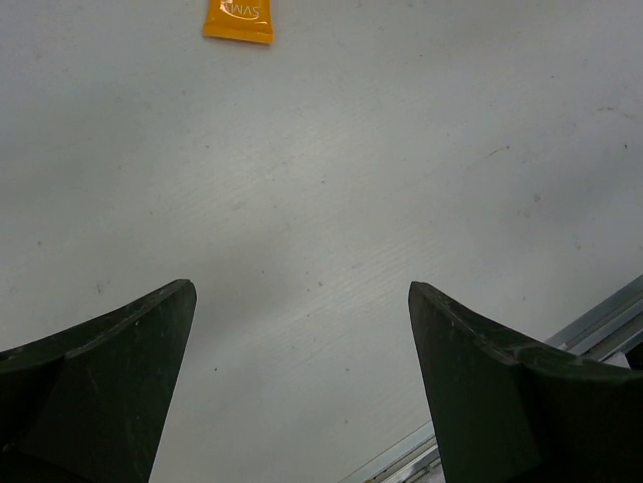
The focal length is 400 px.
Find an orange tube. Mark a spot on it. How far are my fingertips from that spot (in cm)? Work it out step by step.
Where the fingertips would meet: pixel (299, 290), depth ~ 14.9 cm
Orange tube: pixel (238, 20), depth ~ 25.8 cm
Ahead = object depth - fingertip depth = 25.8 - 14.9 = 10.9 cm
Right of the fingertips ~ -4.4 cm
Down from the fingertips ~ -16.5 cm
Total distance = sqrt(ahead**2 + right**2 + down**2) = sqrt(10.9**2 + (-4.4)**2 + (-16.5)**2) = 20.3 cm
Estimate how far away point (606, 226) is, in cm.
33.0
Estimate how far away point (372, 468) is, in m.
0.289
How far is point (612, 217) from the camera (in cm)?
33.1
